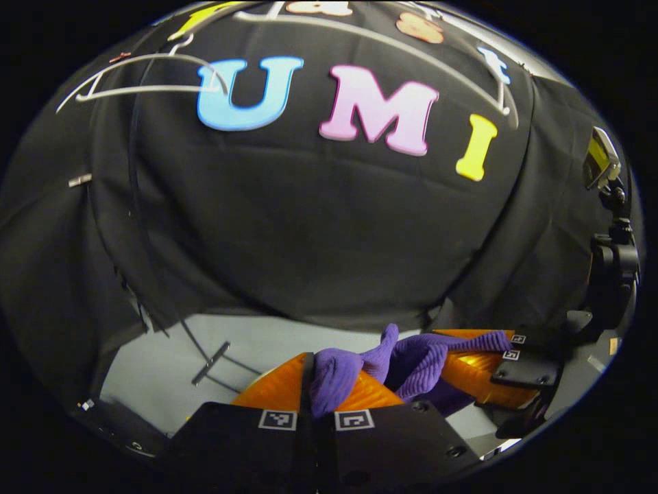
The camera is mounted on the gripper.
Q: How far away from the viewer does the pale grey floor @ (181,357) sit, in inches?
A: 28.1 inches
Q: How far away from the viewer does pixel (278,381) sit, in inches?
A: 3.6 inches
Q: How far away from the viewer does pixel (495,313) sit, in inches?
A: 30.4 inches
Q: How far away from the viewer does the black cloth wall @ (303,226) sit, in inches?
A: 27.7 inches
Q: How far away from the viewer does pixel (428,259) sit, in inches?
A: 33.4 inches
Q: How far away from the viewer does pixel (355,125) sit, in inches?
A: 21.3 inches
